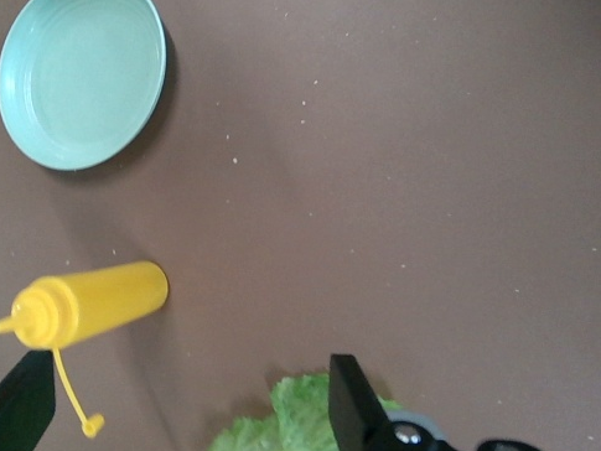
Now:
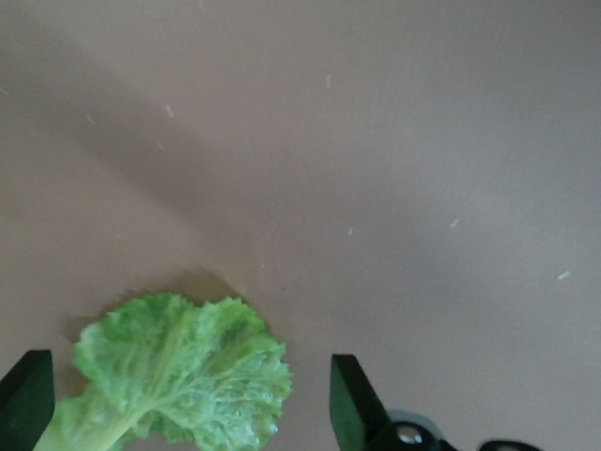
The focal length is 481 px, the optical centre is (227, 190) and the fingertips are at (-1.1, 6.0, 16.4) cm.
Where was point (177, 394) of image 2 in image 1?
out of view
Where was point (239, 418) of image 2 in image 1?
out of view
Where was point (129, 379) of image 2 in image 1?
[298, 427]
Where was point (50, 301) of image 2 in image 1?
[269, 349]
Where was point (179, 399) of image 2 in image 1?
out of view
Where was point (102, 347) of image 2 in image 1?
[287, 396]
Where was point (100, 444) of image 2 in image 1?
out of view
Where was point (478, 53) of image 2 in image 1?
out of view
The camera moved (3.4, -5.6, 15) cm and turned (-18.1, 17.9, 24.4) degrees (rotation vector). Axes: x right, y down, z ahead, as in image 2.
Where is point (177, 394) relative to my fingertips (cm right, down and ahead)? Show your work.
Same point in image 1: out of view, so can't triangulate
Estimated depth ≈ 26.3 cm
Right of the camera = (x - centre x) · depth / focal length = (177 - 227) · 26.3 / 481 = -2.7 cm
Down from the camera = (y - centre y) · depth / focal length = (394 - 190) · 26.3 / 481 = 11.2 cm
From the fingertips = (right, down, depth) - fingertips = (-2.7, 11.2, 26.3) - (-1.1, 6.0, 16.4) = (-1.6, 5.2, 9.9) cm
Between the fingers? no
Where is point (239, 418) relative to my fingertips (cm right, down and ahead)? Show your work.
Same point in image 1: out of view, so can't triangulate
Estimated depth ≈ 27.8 cm
Right of the camera = (x - centre x) · depth / focal length = (239 - 227) · 27.8 / 481 = 0.7 cm
Down from the camera = (y - centre y) · depth / focal length = (418 - 190) · 27.8 / 481 = 13.2 cm
From the fingertips = (right, down, depth) - fingertips = (0.7, 13.2, 27.8) - (-1.1, 6.0, 16.4) = (1.8, 7.2, 11.4) cm
Between the fingers? no
